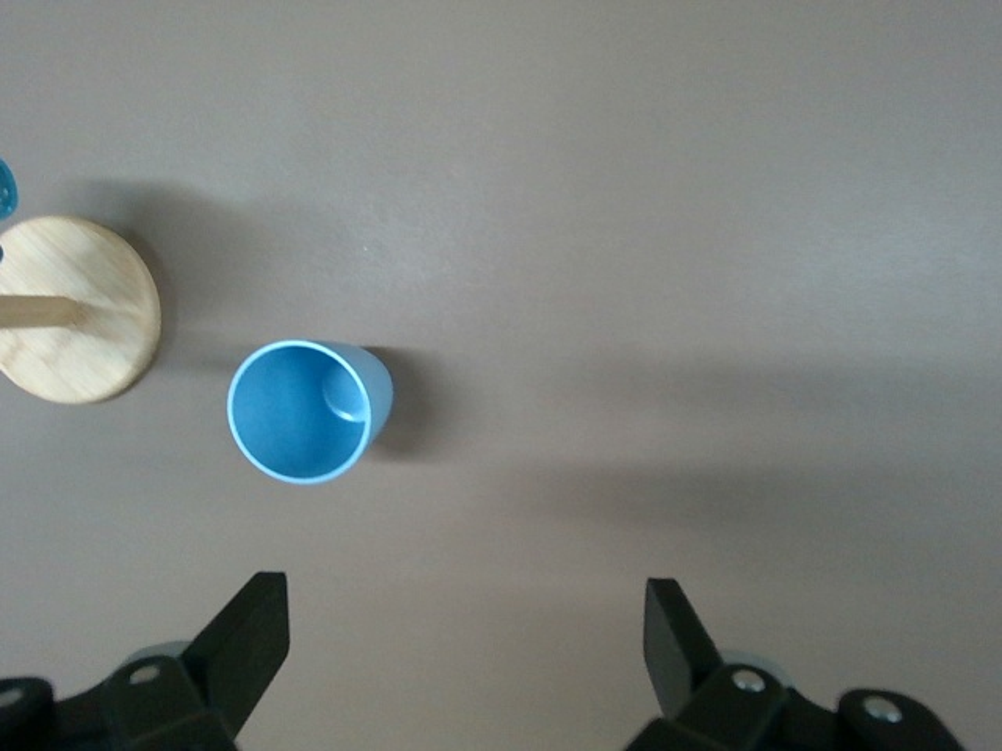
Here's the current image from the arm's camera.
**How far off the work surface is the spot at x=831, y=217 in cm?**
Roughly 0.0 centimeters

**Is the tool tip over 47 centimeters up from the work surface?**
Nope

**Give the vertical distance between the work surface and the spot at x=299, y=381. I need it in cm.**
Roughly 3.0 centimeters

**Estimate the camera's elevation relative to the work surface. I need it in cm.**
Roughly 41.6 centimeters

